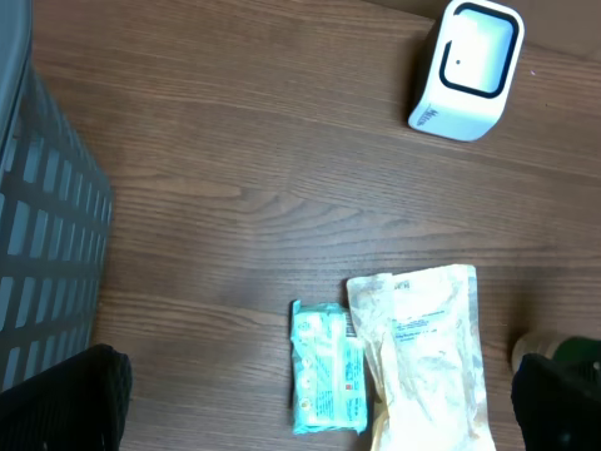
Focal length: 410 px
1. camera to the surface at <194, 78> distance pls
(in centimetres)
44.6cm, roughly.
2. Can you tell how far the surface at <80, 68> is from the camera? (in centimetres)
I'd estimate 43.2cm.
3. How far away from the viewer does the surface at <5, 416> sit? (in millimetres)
Its depth is about 64mm.
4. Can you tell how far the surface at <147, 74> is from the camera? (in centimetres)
Around 44.0cm.
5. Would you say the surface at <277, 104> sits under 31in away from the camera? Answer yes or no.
yes
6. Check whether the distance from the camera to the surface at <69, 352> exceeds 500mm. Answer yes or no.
no
